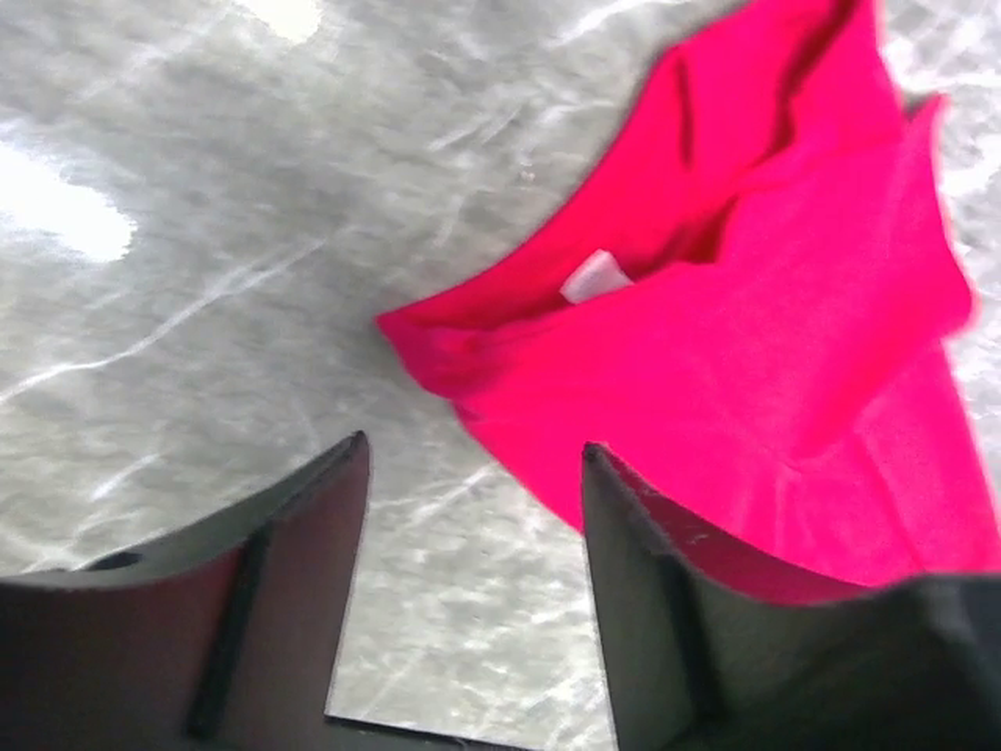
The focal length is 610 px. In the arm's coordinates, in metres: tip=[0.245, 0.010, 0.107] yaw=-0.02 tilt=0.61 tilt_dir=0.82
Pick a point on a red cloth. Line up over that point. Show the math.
Red cloth: at (767, 376)
Where the gripper would land: (373, 322)
Offset right in the image ≈ 0.197 m
Offset up in the image ≈ -0.052 m
Image right, in the arm's axes = (cos(yaw), sin(yaw)) = (cos(-0.02), sin(-0.02)) = (1.000, -0.020)
Image up, in the arm's axes = (-sin(yaw), cos(yaw)) = (0.020, 1.000)
Move = offset right × image right + offset up × image up = 0.197 × (1.000, -0.020) + (-0.052) × (0.020, 1.000) = (0.196, -0.056) m
Goal = tip + move = (0.245, 0.010) + (0.196, -0.056) = (0.441, -0.046) m
Length of the move = √(0.196² + (-0.056)²) = 0.204 m
Lined up before the move (within 0.02 m)? 0.204 ≥ 0.02, so no
